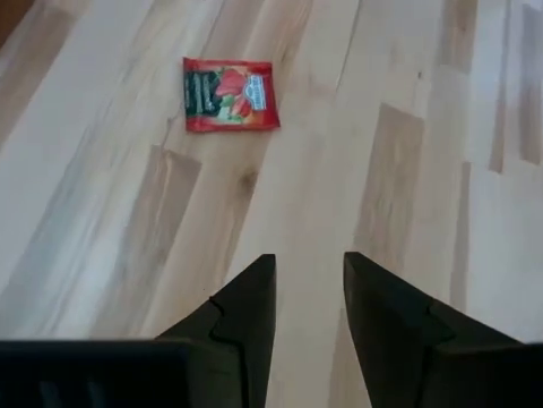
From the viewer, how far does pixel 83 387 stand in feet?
0.118

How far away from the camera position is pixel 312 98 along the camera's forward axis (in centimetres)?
32.3

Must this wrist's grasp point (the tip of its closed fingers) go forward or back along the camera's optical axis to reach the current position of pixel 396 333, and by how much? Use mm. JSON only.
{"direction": "back", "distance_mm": 40}

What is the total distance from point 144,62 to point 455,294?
31.6 centimetres

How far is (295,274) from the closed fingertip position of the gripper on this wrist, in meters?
0.168

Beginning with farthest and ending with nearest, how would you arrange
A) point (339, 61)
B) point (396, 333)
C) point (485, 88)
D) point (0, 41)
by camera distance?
point (485, 88), point (339, 61), point (0, 41), point (396, 333)

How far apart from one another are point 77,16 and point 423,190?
32.2 cm

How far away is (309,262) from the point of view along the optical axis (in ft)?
0.913

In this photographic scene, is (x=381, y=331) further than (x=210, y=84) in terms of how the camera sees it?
No

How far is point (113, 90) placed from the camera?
0.935 ft

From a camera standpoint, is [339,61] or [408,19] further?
[408,19]

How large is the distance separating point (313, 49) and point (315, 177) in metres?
0.127

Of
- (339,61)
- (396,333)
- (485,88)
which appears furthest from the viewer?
(485,88)

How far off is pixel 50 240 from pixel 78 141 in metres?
0.074

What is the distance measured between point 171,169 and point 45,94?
10.7 centimetres

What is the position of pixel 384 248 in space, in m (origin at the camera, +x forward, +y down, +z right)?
(0.295, 0.036, 0.091)

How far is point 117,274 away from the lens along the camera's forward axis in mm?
247

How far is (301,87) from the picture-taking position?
0.323 metres

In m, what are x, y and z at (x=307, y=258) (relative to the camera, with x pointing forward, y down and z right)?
(0.279, 0.042, 0.027)

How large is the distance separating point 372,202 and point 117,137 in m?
0.207

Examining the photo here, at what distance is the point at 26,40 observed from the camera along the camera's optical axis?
28.1 centimetres

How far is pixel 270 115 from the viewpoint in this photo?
306mm

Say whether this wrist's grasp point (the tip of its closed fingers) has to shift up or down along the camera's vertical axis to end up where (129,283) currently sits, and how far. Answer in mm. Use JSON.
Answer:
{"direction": "down", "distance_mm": 33}

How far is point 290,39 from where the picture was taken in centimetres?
33.7

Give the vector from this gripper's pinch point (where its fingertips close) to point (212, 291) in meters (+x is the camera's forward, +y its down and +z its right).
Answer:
(0.148, 0.041, -0.054)

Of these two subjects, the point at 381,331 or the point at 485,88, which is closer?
the point at 381,331

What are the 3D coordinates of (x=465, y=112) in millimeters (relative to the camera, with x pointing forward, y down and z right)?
(358, -90, 192)
